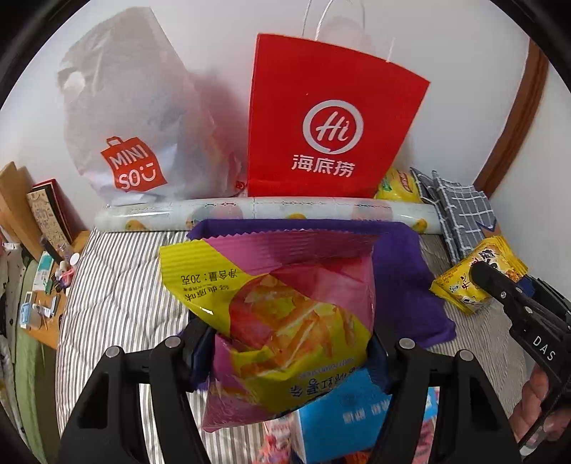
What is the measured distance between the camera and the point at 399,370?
6.4 cm

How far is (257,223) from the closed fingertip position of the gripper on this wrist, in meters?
0.19

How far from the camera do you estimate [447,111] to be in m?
0.34

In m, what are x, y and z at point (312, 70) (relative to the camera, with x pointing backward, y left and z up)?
(-0.199, -0.026, 0.204)

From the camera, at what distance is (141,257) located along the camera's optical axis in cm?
27.3

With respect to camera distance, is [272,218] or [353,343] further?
[272,218]

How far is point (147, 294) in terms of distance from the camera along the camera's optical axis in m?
0.24

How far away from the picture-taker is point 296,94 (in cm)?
22.7

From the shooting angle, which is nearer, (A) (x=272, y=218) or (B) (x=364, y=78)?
(B) (x=364, y=78)

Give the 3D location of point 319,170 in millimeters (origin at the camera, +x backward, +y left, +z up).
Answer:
(-325, -45, 112)

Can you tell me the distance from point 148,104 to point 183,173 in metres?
0.11

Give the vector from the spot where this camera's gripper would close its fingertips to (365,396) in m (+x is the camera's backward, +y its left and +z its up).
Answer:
(-0.026, -0.069, -0.106)

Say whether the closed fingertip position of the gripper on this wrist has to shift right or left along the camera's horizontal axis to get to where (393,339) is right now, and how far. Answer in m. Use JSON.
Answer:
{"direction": "right", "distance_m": 0.043}

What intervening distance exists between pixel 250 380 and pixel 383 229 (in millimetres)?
332

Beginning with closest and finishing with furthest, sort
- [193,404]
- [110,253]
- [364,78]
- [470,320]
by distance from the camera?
[193,404] → [364,78] → [110,253] → [470,320]

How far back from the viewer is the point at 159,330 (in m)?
0.22

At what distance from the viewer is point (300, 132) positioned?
273mm

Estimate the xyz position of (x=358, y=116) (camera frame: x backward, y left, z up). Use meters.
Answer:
(-0.252, -0.092, 0.170)

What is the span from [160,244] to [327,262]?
297 millimetres

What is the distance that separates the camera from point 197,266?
7.5 cm

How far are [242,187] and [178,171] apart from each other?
0.477 ft

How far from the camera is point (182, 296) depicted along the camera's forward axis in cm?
7.3

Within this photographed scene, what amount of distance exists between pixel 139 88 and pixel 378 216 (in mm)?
383

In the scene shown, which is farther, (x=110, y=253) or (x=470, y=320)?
(x=470, y=320)

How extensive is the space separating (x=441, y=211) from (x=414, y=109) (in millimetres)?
233

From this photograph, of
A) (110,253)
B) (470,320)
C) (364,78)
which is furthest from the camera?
(470,320)

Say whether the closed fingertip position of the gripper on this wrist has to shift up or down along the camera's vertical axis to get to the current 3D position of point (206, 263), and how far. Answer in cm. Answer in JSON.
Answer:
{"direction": "up", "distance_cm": 2.7}
